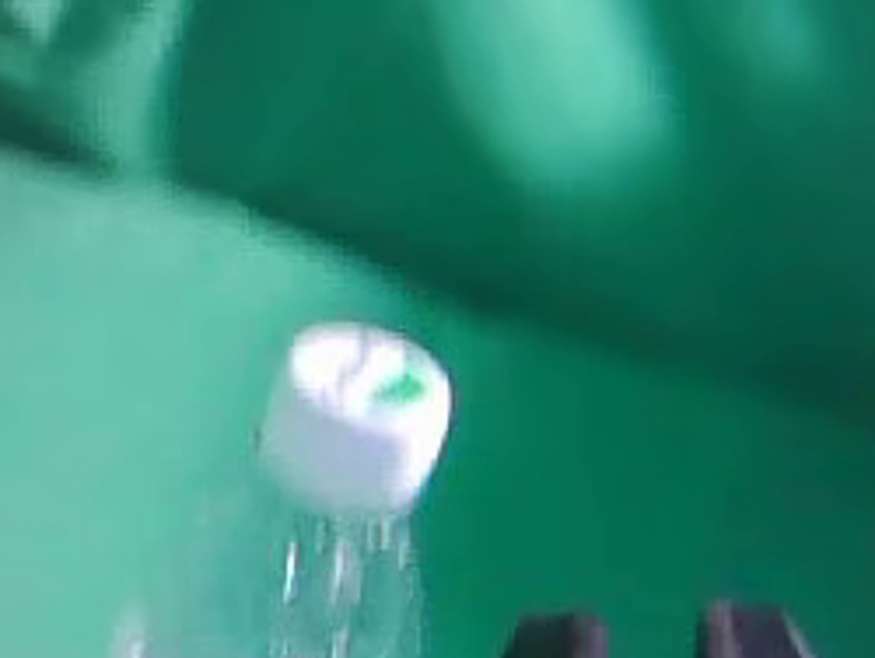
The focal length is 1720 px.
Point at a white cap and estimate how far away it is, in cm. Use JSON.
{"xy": [362, 400], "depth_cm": 30.7}
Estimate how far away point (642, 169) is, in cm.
76.5
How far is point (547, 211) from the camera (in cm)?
76.6
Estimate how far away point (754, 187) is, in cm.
77.6
